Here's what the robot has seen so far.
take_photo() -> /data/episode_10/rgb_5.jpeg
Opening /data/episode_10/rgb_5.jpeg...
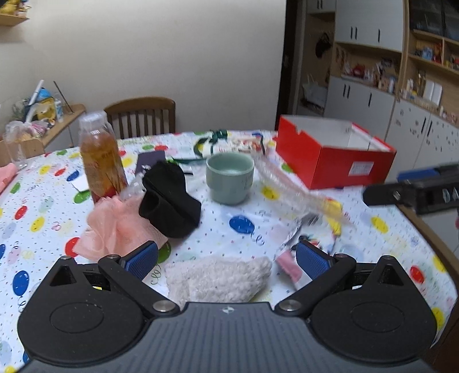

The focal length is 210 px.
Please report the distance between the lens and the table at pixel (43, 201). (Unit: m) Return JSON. {"result_m": 0.372}
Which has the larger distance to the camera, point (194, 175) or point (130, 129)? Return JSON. {"result": "point (130, 129)"}
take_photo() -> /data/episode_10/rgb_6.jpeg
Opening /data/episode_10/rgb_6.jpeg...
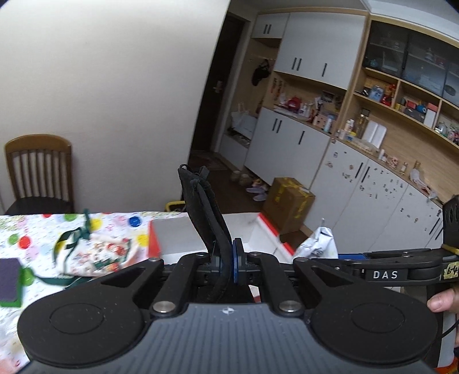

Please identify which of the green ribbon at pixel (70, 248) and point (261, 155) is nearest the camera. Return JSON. {"result": "green ribbon at pixel (70, 248)"}
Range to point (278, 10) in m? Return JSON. {"result_m": 1.914}
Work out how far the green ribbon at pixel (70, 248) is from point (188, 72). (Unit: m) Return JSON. {"result_m": 1.052}
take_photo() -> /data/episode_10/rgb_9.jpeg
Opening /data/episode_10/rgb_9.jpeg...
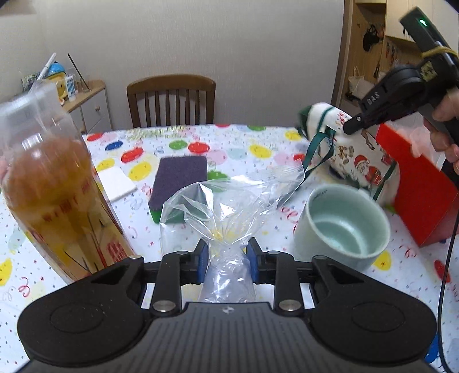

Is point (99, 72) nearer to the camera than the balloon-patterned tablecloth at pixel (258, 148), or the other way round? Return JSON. {"result": "balloon-patterned tablecloth at pixel (258, 148)"}
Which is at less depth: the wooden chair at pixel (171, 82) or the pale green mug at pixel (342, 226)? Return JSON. {"result": "pale green mug"}
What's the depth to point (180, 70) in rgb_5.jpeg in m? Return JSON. {"result_m": 1.115}
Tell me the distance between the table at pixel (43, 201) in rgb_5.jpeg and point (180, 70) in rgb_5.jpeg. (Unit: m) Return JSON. {"result_m": 1.063}
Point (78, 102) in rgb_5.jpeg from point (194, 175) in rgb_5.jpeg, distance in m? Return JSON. {"result_m": 1.116}
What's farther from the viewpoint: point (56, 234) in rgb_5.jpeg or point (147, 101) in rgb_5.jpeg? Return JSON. {"result": "point (147, 101) in rgb_5.jpeg"}
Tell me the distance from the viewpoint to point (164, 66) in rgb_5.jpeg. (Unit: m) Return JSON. {"result_m": 1.069}
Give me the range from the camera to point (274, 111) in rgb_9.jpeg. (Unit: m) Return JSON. {"result_m": 1.139}
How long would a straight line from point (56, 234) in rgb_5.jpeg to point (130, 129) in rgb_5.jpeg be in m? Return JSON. {"result_m": 1.059}
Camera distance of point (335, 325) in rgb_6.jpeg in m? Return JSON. {"result_m": 0.046}
